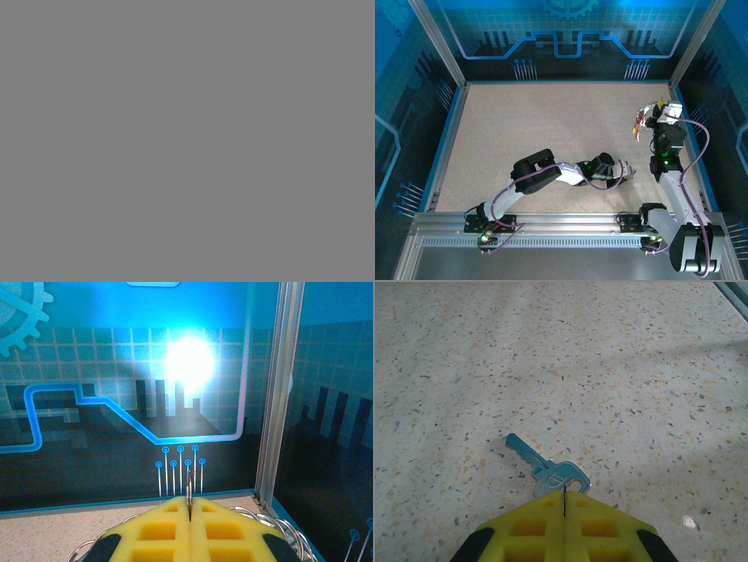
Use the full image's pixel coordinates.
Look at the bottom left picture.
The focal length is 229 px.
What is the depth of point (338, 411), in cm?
37.5
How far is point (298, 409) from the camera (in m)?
0.479
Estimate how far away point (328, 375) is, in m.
0.393
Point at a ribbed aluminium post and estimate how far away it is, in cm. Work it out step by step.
Pixel: (282, 387)
Edge pixels: (267, 394), (288, 397)
Span in pixels = sqrt((288 - 267)^2 + (397 - 394)^2) = 21 px
Physical span ≈ 4.7 cm
Depth = focal length * physical span / span in pixels = 229 * 4.7 / 21 = 51.3 cm
